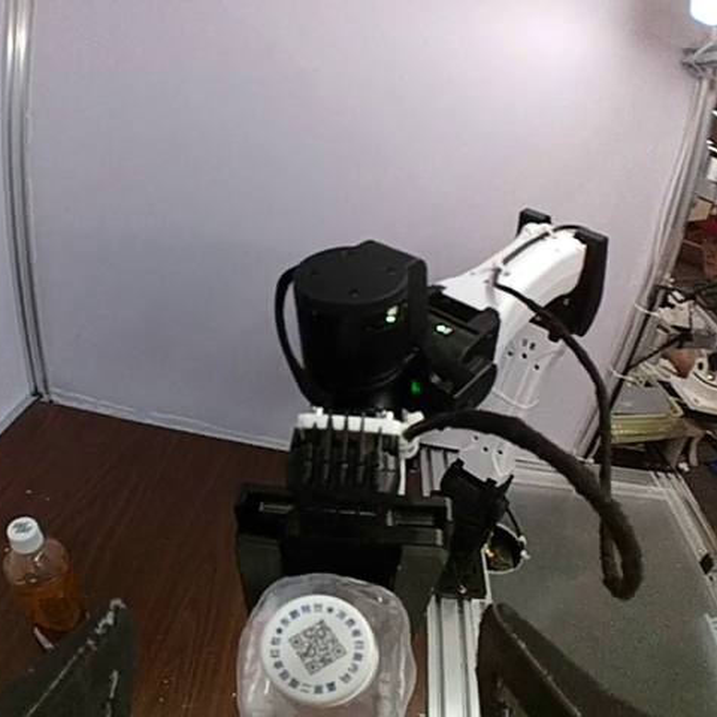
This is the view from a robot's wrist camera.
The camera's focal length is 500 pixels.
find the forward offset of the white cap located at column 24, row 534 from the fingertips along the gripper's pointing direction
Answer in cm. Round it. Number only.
22
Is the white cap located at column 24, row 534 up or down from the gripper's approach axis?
down
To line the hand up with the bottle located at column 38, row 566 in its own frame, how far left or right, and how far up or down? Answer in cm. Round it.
24 left and 23 down
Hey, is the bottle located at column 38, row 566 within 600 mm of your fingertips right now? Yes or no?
yes
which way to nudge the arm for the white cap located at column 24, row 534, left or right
left
